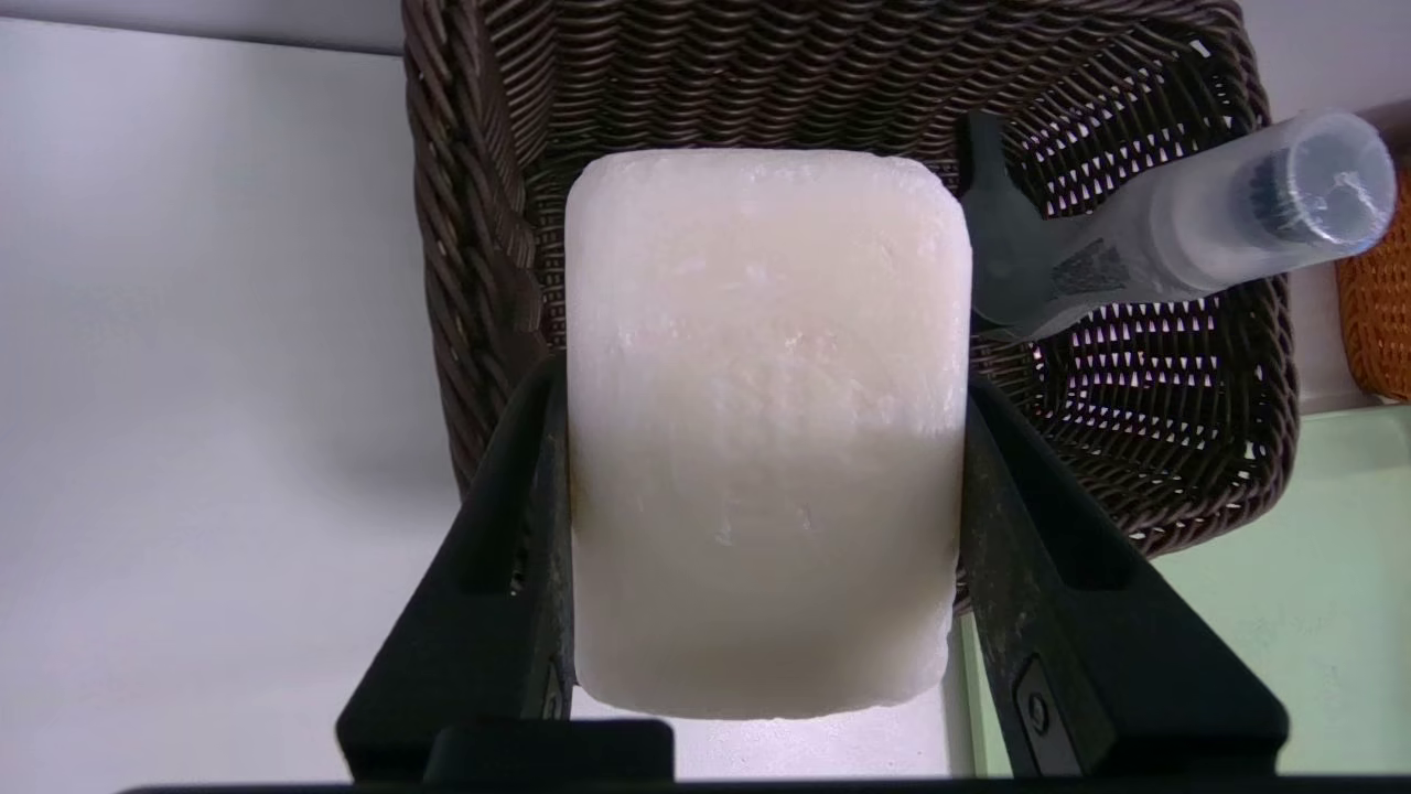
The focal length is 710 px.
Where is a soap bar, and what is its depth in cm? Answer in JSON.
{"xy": [766, 268], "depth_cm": 10.7}
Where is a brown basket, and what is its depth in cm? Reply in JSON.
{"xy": [1374, 274], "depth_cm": 42.6}
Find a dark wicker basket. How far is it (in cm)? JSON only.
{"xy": [551, 81], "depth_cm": 22.3}
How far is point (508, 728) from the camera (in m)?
0.065
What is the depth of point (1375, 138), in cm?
17.4
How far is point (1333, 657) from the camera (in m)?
0.410
